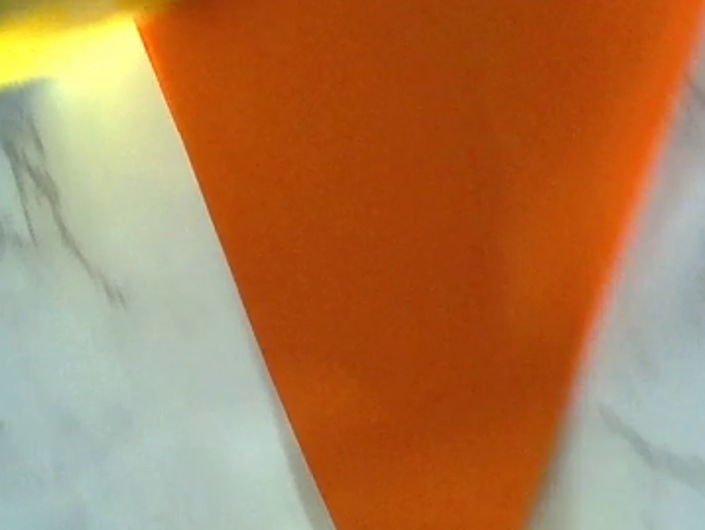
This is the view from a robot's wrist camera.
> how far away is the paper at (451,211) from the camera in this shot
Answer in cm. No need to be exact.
It's about 8 centimeters away.
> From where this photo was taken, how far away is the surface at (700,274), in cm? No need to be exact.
7 centimeters.
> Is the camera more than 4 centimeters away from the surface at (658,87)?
yes
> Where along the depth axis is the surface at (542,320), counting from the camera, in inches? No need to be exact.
3 inches.
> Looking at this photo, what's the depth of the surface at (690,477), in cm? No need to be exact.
The surface at (690,477) sits about 7 centimeters away.
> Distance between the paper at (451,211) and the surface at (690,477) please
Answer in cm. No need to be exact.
Straight line: 3 centimeters.
